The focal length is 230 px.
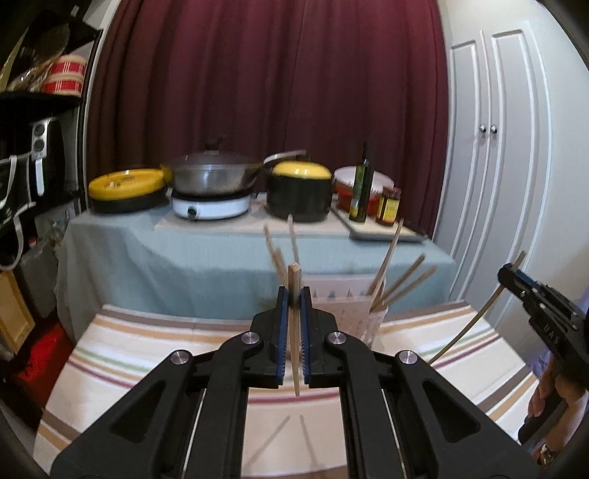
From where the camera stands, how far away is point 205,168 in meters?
0.509

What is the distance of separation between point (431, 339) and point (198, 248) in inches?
23.76

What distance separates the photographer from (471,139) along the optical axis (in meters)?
0.753

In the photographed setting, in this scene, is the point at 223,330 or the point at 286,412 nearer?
the point at 286,412

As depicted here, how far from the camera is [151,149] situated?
82.4cm

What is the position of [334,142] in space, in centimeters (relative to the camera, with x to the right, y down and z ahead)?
(18.1, -43.5, 94.7)

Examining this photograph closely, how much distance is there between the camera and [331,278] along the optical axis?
38.0 cm

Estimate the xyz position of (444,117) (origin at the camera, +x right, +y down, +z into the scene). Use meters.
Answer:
(0.700, -0.568, 0.774)

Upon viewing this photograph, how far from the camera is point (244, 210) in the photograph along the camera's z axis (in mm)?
673

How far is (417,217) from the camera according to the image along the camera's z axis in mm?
956

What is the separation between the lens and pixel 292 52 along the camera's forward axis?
74.1cm

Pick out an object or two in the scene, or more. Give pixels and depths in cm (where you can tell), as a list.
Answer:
- striped cloth [147,354]: 31.4 cm
- white perforated utensil holder [363,317]: 34.2 cm
- wooden chopstick [295,328]

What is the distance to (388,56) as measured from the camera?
75.3 centimetres

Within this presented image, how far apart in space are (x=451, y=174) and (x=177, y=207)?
121.5 cm

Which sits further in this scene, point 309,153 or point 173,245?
point 309,153

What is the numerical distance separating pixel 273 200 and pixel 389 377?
2.147 ft

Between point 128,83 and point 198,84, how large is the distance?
1.170ft

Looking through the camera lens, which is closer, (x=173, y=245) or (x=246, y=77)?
(x=173, y=245)
